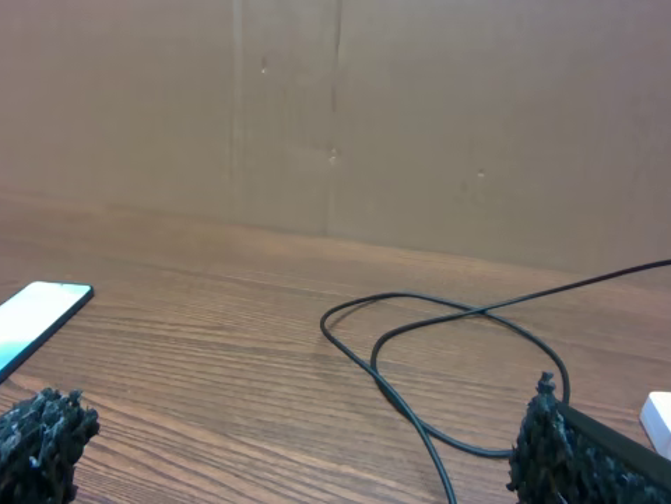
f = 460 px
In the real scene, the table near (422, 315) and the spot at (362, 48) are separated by 0.335 m, point to point.
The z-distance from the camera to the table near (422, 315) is 0.487 m.
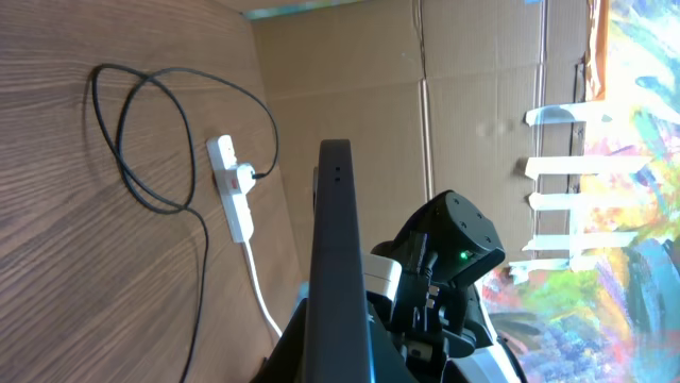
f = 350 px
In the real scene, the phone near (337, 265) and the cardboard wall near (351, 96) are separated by 0.913 m, point to point.
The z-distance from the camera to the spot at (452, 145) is 0.962 m.
